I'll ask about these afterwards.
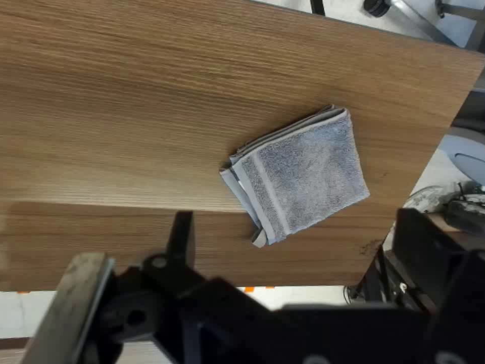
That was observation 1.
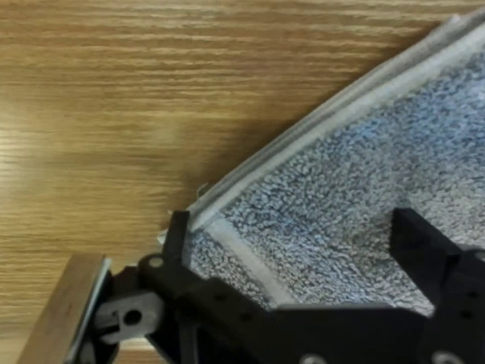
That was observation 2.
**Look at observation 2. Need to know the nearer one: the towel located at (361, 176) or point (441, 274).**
Point (441, 274).

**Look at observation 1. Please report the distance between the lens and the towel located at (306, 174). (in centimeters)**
52.2 centimetres.

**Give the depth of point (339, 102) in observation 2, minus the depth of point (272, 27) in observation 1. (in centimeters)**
-26.8 centimetres.

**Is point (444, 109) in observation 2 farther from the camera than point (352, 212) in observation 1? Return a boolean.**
False

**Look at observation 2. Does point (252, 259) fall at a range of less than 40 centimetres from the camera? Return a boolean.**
True

